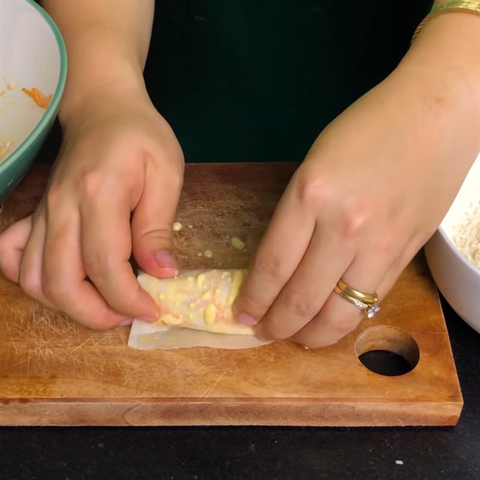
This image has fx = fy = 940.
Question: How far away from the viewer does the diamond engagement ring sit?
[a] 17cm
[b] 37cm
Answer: b

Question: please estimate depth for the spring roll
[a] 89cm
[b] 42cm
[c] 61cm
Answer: b

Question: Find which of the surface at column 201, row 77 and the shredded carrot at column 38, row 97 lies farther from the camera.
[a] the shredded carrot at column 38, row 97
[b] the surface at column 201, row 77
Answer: b

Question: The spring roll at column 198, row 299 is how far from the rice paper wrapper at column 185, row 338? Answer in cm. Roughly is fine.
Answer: 2cm

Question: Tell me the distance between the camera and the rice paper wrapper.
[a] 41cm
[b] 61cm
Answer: a

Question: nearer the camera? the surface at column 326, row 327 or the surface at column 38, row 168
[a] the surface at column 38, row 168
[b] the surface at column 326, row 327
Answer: b

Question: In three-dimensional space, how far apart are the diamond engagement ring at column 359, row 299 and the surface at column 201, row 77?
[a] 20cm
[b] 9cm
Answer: a

